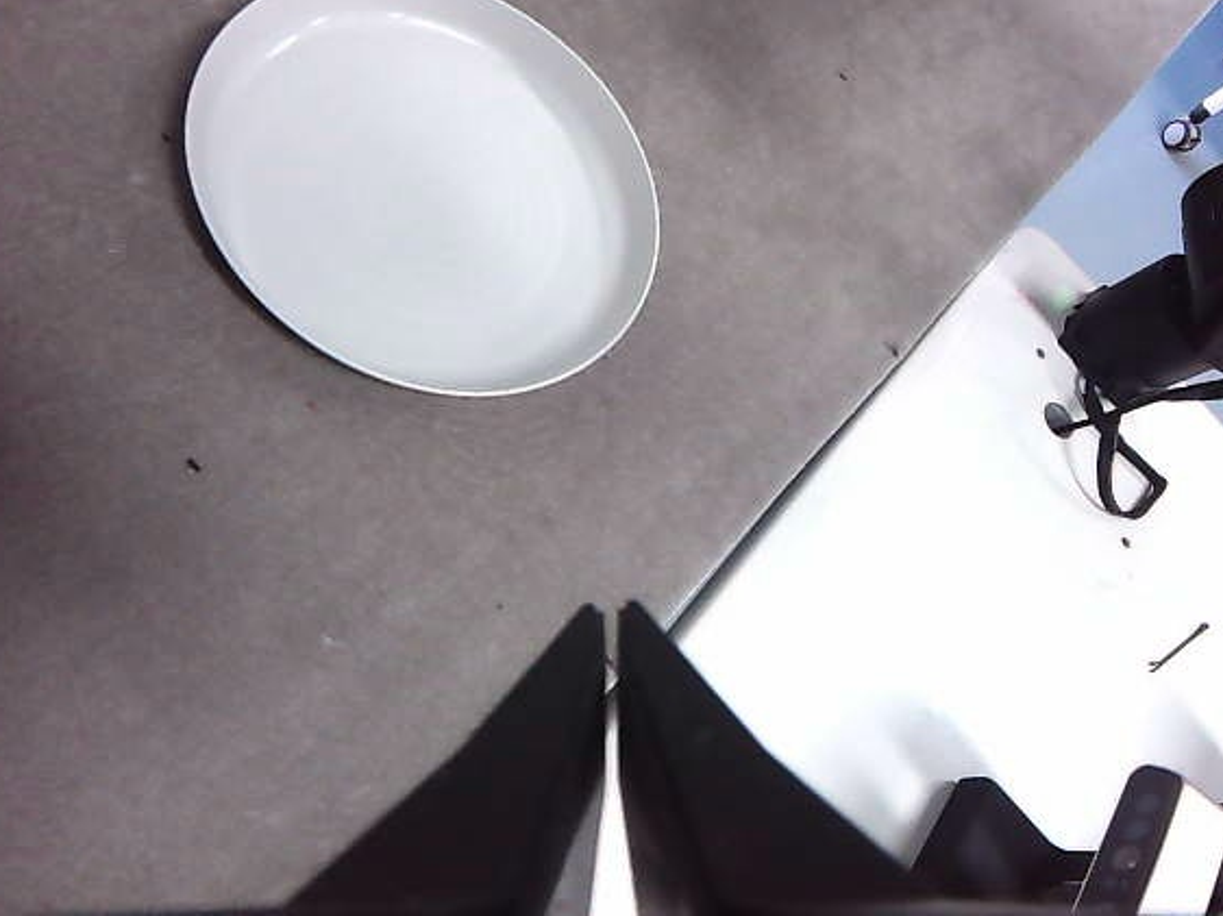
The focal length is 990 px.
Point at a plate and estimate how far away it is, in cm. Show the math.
Position in the image: (418, 177)
Endpoints: (223, 32), (623, 333)
Apparent size = √((623 - 223)² + (333 - 32)²) = 501 px
Physical size ≈ 18.6 cm
Depth = focal length · physical size / apparent size = 990 · 18.6 / 501 = 36.8 cm
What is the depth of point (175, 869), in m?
0.285
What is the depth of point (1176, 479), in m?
0.548
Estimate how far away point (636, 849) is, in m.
0.110
